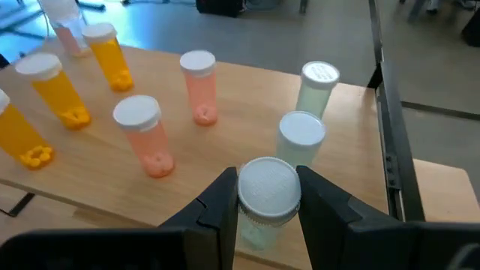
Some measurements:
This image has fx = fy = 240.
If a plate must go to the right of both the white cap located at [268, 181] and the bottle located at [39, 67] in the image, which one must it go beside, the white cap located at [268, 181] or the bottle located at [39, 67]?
the white cap
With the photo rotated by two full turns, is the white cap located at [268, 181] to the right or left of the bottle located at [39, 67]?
right
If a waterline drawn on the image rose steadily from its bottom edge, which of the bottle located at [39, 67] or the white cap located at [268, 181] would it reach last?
the bottle
